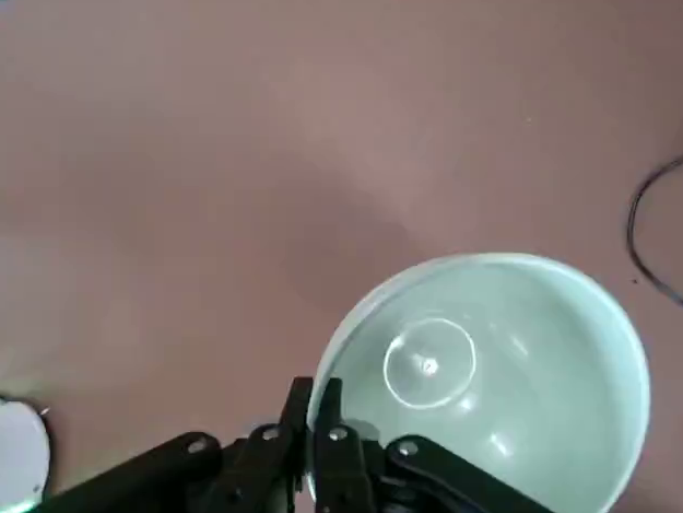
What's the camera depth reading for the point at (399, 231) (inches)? 17
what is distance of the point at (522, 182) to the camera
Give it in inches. 16
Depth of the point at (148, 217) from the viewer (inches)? 21
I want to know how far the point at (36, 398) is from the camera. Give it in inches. 22
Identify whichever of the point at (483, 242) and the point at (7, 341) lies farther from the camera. point at (7, 341)
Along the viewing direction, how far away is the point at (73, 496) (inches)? 3
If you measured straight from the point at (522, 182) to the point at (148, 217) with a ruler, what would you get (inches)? 18
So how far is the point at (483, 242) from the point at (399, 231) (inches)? 3
